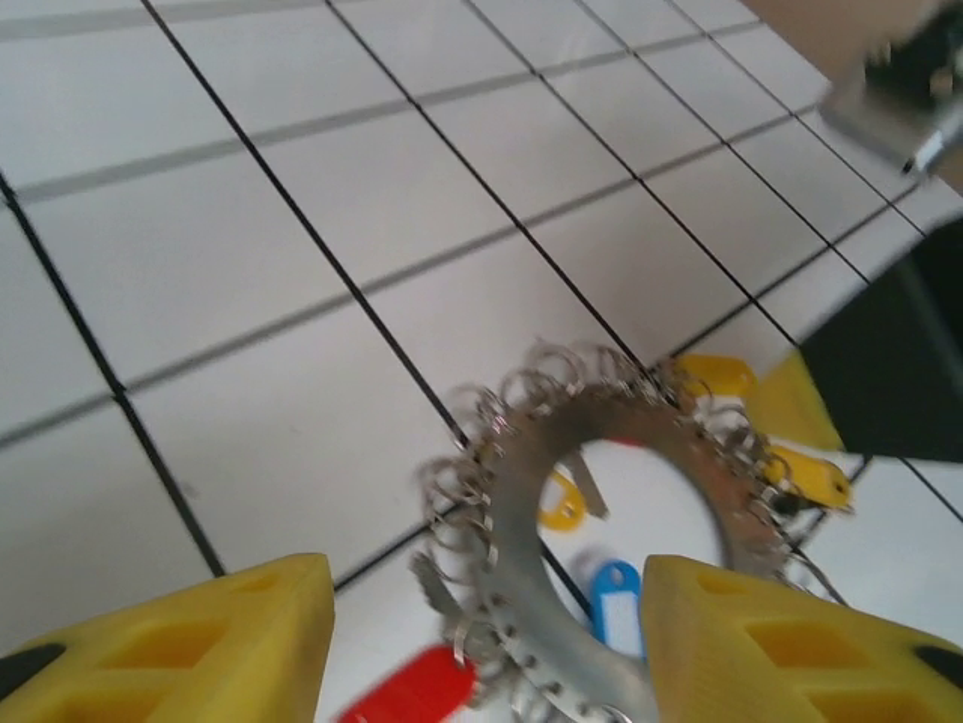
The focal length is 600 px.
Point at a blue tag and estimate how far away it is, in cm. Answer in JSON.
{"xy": [617, 583], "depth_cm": 22.2}
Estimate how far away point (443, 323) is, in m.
0.267
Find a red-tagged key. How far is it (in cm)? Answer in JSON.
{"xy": [429, 689], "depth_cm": 19.1}
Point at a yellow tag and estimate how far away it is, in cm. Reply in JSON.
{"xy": [566, 512], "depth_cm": 23.9}
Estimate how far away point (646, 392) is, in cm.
28.1
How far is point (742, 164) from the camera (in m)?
0.407
